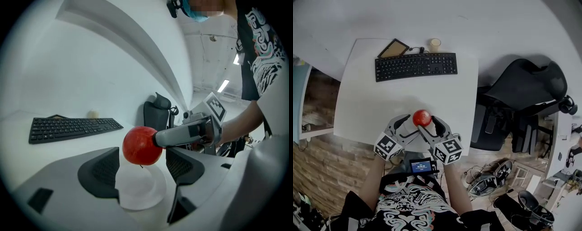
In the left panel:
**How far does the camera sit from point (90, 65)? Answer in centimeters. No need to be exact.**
30 cm

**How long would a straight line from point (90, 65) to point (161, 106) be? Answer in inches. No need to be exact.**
32 in

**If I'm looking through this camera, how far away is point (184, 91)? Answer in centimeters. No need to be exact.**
164 cm

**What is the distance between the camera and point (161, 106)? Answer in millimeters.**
877 mm

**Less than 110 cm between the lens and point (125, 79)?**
Yes

